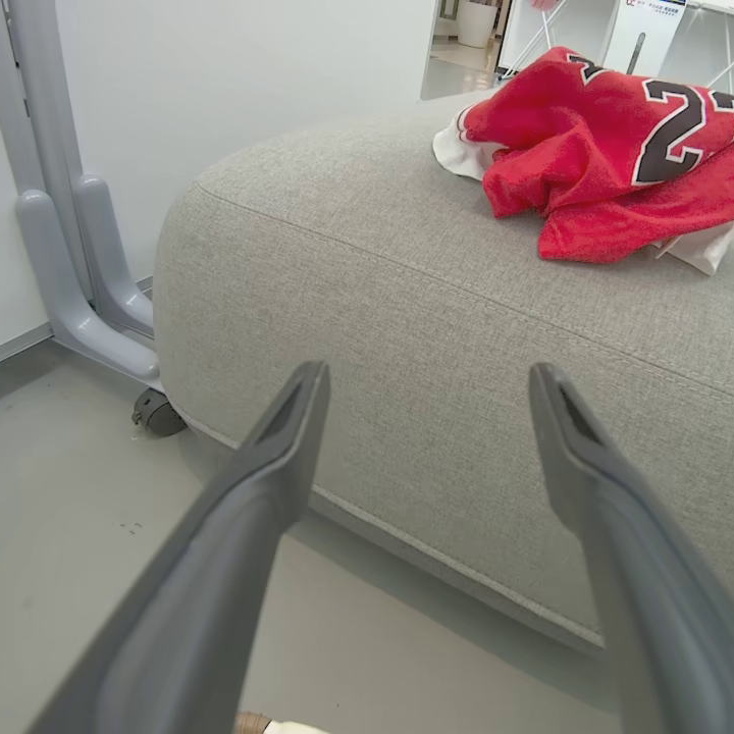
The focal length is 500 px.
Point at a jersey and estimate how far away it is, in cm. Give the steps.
Location: (628, 143)
Edge pixels: (602, 263), (652, 78)
Size in pixels = √((652 - 602)² + (263 - 78)²) = 192 px
Physical size ≈ 11.5 cm
Distance from the camera = focal length × physical size / size in pixels = 500 × 11.5 / 192 = 29.9 cm
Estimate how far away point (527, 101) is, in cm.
33.3
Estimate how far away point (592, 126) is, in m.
0.310
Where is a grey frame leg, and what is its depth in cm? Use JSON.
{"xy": [58, 256], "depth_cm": 54.0}
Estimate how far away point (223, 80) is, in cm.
67.1
